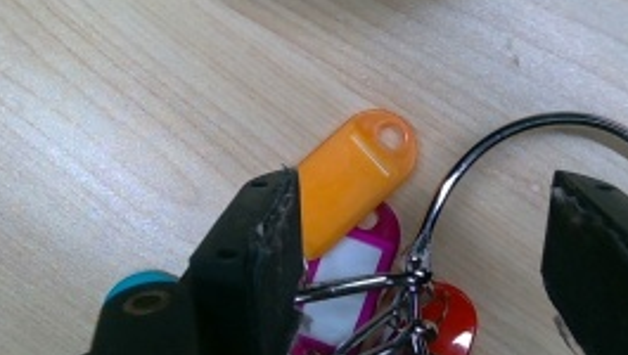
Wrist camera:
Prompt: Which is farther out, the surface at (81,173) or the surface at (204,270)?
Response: My answer is the surface at (81,173).

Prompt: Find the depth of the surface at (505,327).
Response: 13.4 centimeters from the camera.

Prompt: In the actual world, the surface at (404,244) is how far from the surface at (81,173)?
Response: About 8.8 centimeters.

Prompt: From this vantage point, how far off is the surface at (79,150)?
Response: That's 14.6 centimeters.

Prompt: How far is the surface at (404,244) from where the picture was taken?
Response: Looks like 13.7 centimeters.

